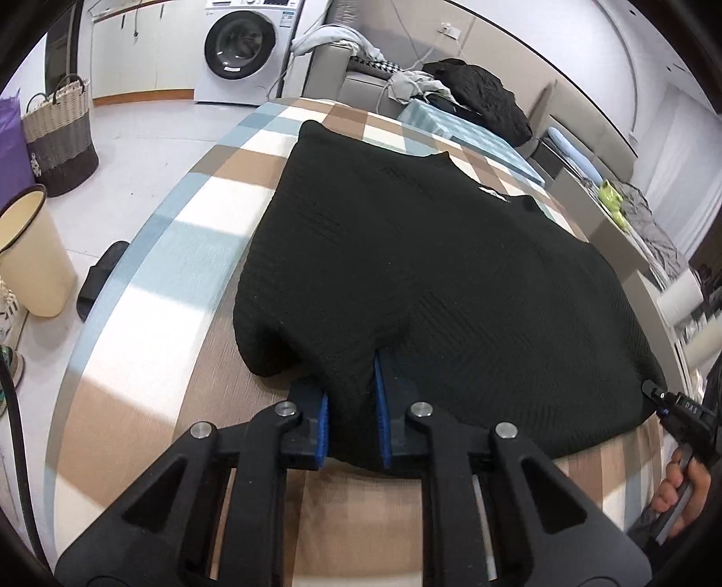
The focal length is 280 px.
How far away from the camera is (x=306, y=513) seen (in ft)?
0.305

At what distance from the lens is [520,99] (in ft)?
6.170

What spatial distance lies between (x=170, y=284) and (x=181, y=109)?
2148 mm

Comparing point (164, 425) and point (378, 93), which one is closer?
point (164, 425)

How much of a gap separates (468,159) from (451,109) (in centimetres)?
110.2

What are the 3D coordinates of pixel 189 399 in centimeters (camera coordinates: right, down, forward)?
(-8.2, 5.7, 11.4)

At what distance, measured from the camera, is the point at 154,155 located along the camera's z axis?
1.060 metres

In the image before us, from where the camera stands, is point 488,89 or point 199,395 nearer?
point 199,395

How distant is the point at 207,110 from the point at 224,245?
2.020 meters

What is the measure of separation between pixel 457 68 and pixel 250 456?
2102 millimetres

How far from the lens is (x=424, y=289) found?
0.201m

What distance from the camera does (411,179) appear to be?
0.980 feet

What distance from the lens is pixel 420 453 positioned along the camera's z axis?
0.063 metres

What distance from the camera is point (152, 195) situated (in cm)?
89.3

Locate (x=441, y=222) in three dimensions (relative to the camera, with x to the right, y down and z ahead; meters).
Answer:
(0.087, -0.063, 0.262)

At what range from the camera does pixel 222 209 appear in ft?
0.682

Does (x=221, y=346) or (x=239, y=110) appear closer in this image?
(x=221, y=346)

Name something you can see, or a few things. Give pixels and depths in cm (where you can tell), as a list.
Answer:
- black slipper [102, 278]
- washing machine [244, 45]
- checked tablecloth [149, 398]: 10.6 cm
